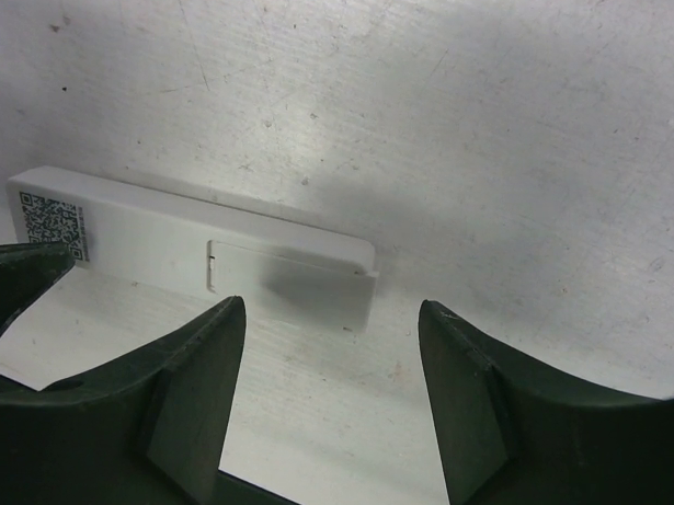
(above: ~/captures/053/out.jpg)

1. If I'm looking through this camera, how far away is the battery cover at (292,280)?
about 16.0 centimetres
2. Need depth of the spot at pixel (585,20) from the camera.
about 12.4 centimetres
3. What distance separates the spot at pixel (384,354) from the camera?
about 19.4 centimetres
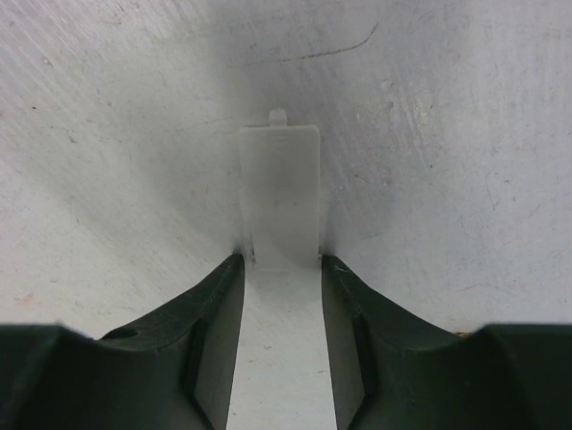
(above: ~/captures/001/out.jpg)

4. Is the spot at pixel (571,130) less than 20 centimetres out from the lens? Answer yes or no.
yes
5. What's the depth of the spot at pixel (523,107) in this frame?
about 10.5 centimetres
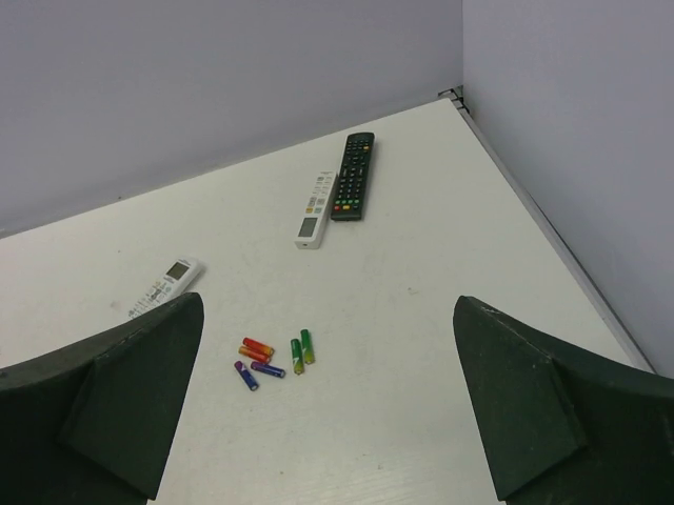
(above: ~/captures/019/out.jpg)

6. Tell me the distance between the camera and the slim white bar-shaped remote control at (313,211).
about 62.4 centimetres
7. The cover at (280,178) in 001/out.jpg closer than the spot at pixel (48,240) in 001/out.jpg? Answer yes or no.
yes
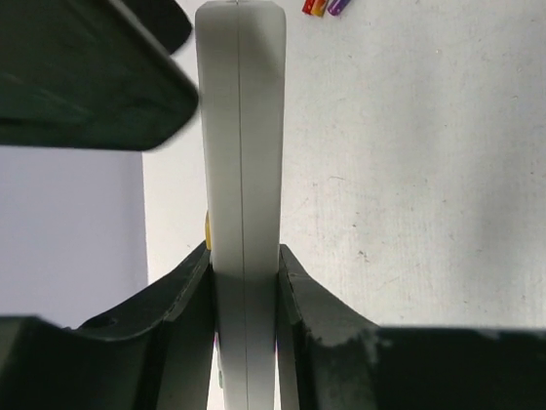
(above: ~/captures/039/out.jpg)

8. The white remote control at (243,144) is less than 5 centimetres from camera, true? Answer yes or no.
no
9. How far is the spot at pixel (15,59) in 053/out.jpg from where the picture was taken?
about 16.7 centimetres
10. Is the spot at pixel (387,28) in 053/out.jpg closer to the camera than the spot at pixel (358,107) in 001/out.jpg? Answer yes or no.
no
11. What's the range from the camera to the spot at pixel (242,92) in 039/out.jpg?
about 8.8 centimetres
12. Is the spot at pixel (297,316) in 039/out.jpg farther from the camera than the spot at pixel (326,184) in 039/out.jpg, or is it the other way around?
the spot at pixel (326,184) in 039/out.jpg
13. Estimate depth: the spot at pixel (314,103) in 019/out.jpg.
about 76.2 centimetres
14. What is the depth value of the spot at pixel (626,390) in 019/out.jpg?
about 6.4 centimetres
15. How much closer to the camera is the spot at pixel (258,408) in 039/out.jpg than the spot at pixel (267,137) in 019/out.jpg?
65.4 centimetres
